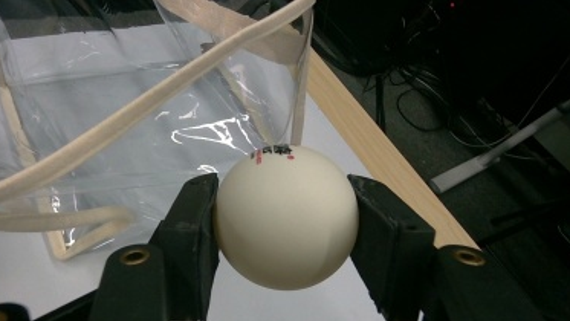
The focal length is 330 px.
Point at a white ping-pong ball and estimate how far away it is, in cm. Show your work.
Pixel: (285, 208)
Edge pixels: (214, 217), (358, 217)
Span in the image = 358 − 214 = 144 px
True span ≈ 3.7 cm
Distance from the camera = focal length × true span / span in the image = 330 × 3.7 / 144 = 8.5 cm
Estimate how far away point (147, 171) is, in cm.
33.7
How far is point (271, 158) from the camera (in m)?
0.089
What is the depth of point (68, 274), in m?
0.270
